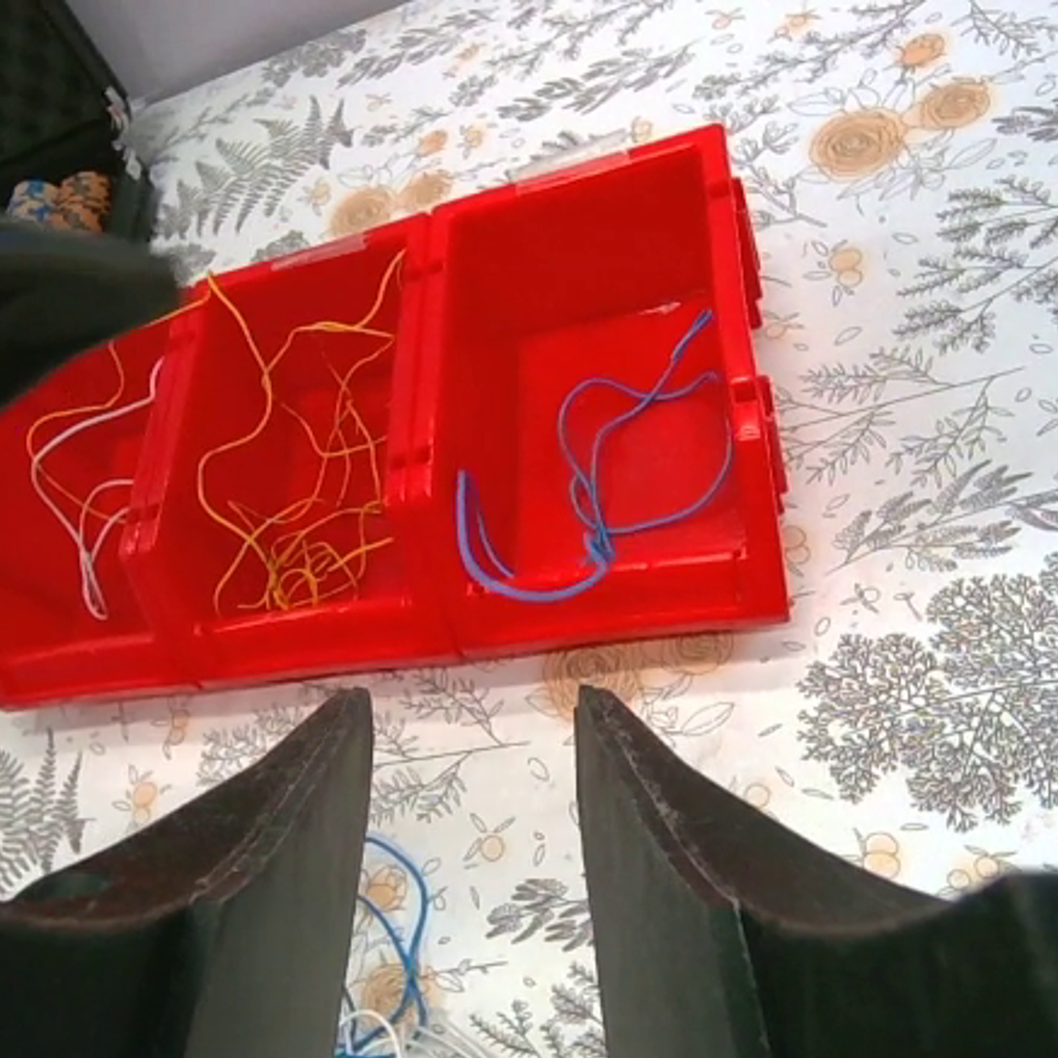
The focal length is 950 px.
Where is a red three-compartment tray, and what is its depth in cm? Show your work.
Position in the image: (558, 279)
Edge pixels: (322, 247), (373, 668)
Size in pixels = √((373 − 322)² + (668 − 247)²) = 424 px
Real size ≈ 18.0 cm
Distance = focal length × real size ÷ size in pixels = 950 × 18.0 ÷ 424 = 40.3 cm
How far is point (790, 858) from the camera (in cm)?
8.1
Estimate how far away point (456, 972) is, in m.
0.339
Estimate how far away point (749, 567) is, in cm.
31.0
